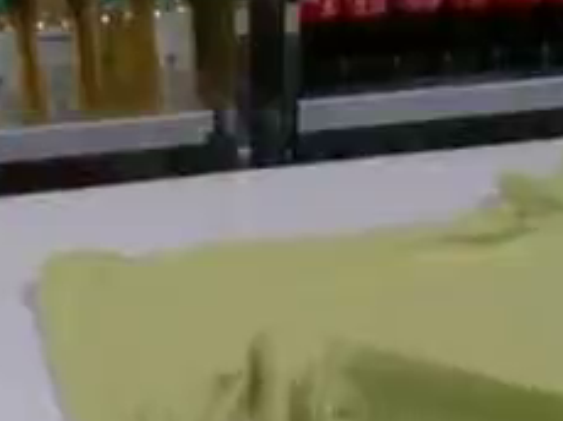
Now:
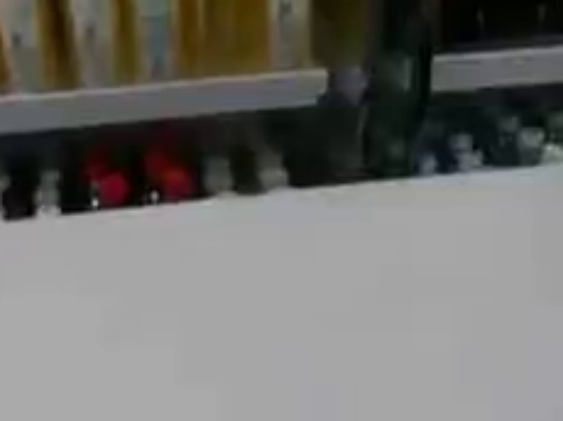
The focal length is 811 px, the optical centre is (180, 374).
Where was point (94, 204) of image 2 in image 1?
hidden
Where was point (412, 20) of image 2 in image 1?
[277, 66]
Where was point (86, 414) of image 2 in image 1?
out of view
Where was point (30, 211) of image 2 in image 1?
out of view
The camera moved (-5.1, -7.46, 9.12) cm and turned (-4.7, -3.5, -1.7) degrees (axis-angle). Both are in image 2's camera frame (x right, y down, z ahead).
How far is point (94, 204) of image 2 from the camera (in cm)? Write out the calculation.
In image 1: hidden, so can't triangulate
Depth by eye: about 99.2 cm
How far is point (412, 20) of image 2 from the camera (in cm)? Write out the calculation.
In image 1: (277, 66)
Lens distortion: small
Without the rotation = (277, 66) rotated by (4.7, 3.5, 1.7) degrees = (343, -12)
Disparity in x = 343 - 412 = -69 px
Pixels from centre = 343 - 180 = 163 px
Depth = (focal length * move right - pixels from centre * move ahead) / disparity = (811 * (-5.1) - 163 * 9.12) / (-69) = (-4136.1 - 1486.56) / (-69) = -5622.66 / (-69) = 81.5 cm
